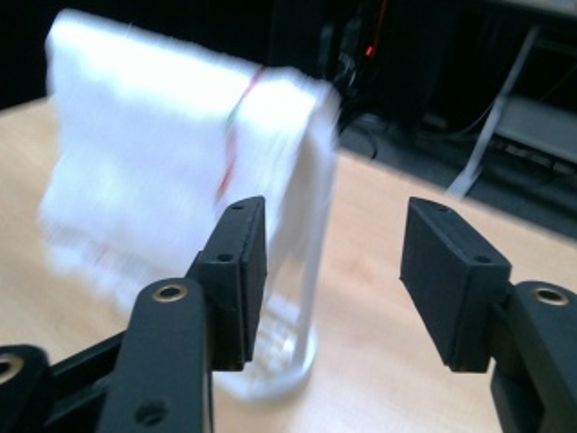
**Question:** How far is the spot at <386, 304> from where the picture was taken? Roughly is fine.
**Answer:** Estimated at 322 millimetres.

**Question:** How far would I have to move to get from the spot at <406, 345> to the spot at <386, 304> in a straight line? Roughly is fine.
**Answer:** About 39 millimetres.

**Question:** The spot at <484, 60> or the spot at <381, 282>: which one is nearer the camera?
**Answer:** I'd say the spot at <381, 282>.

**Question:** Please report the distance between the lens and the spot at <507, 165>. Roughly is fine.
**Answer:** 1765 millimetres, roughly.

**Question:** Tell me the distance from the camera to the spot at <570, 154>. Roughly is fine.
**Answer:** 1351 millimetres or so.

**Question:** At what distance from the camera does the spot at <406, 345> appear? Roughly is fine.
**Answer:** The camera is 293 millimetres from the spot at <406, 345>.

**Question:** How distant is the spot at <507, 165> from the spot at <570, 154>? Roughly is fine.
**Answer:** That's roughly 414 millimetres.

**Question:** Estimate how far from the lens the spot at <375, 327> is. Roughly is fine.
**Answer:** It's 303 millimetres away.

